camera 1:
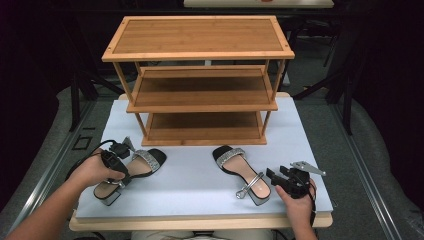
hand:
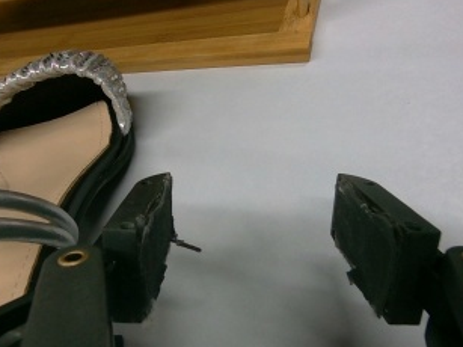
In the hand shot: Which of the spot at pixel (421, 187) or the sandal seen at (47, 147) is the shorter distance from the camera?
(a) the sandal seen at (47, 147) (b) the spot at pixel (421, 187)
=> b
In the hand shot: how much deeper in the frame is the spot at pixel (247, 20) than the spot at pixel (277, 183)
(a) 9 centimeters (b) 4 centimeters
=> a
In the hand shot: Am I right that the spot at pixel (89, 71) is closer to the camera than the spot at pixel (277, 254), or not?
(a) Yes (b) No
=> b
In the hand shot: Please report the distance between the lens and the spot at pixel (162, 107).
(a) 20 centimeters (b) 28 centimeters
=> a
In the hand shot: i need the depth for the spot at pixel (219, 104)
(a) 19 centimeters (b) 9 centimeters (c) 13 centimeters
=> a
